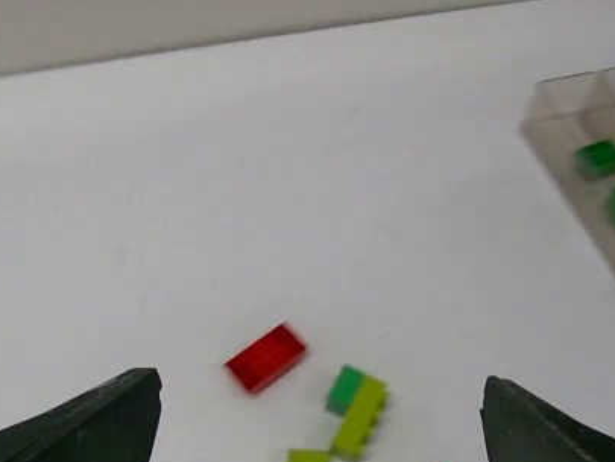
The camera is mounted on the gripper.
the red lego at [278, 351] sideways correction: left by 1.9in
TCP to the yellow-green lego at [369, 398] along tool axis: 6.5in
the red lego at [278, 351] ahead of fingertips along the tool axis: 8.2in
L/R offset from the fingertips to the yellow-green lego at [369, 398]: right by 1.0in
